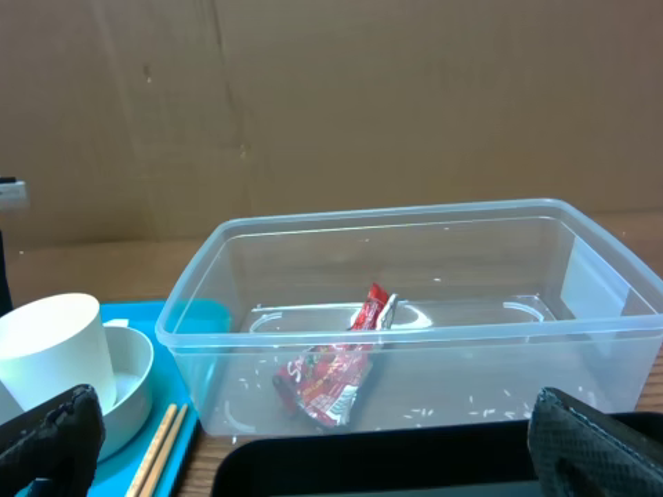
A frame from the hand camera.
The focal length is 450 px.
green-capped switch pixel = Not in frame.
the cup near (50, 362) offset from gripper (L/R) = Left: 17.2 centimeters.
